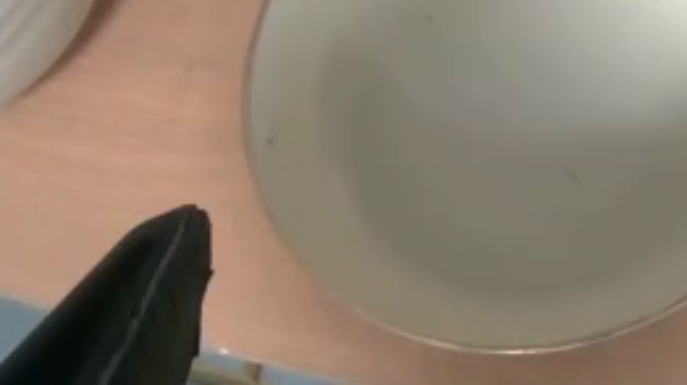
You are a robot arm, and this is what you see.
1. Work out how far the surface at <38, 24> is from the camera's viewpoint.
about 9.1 in
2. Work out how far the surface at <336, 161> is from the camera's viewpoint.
about 8.7 in
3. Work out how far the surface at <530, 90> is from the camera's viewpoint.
about 8.4 in
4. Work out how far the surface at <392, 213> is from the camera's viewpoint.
about 8.3 in
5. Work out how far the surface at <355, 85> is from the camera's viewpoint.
about 9.0 in
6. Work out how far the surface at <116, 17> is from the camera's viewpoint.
about 10.3 in
